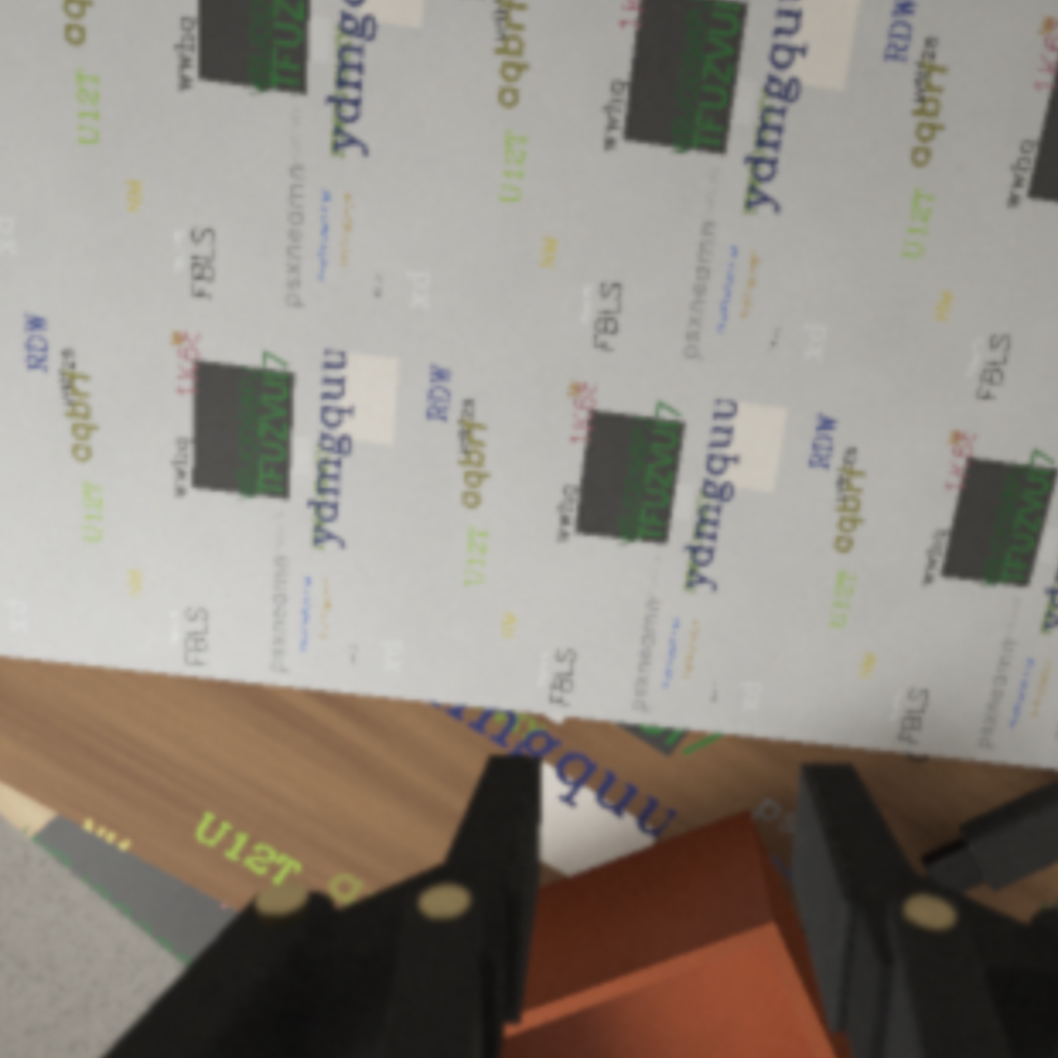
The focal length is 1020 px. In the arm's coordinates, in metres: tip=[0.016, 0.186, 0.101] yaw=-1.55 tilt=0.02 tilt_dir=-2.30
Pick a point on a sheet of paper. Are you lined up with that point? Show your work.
Sheet of paper: at (619, 189)
Spot straight below the gripper: (643, 539)
Gap right in the picture ≈ -0.008 m
Gap up in the picture ≈ 0.077 m
Picture right, in the arm's axes = (cos(yaw), sin(yaw)) = (cos(-1.55), sin(-1.55)) = (0.021, -1.000)
Picture up, in the arm's axes = (-sin(yaw), cos(yaw)) = (1.000, 0.021)
Move = gap right × picture right + gap up × picture up = -0.008 × (0.021, -1.000) + 0.077 × (1.000, 0.021) = (0.077, 0.010) m
Target = tip + move = (0.016, 0.186) + (0.077, 0.010) = (0.093, 0.196) m
Length of the move = √(0.077² + 0.010²) = 0.078 m
Lined up (within 0.02 m)? 0.078 ≥ 0.02, so no
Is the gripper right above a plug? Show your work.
Plug: at (1015, 841)
Spot straight below the gripper: (643, 539)
Gap right in the picture ≈ 0.094 m
Gap up in the picture ≈ -0.073 m
Picture right, in the arm's axes = (cos(yaw), sin(yaw)) = (cos(-1.55), sin(-1.55)) = (0.021, -1.000)
Picture up, in the arm's axes = (-sin(yaw), cos(yaw)) = (1.000, 0.021)
Move = gap right × picture right + gap up × picture up = 0.094 × (0.021, -1.000) + (-0.073) × (1.000, 0.021) = (-0.071, -0.096) m
Target = tip + move = (0.016, 0.186) + (-0.071, -0.096) = (-0.055, 0.090) m
Length of the move = √((-0.071)² + (-0.096)²) = 0.119 m
Lined up (within 0.02 m)? 0.119 ≥ 0.02, so no
